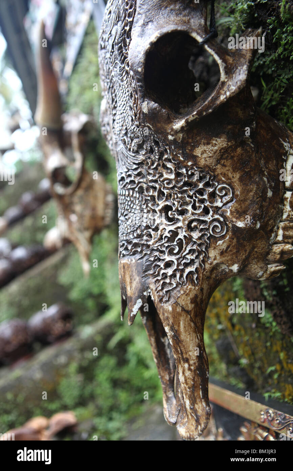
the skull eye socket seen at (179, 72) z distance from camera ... 16 inches
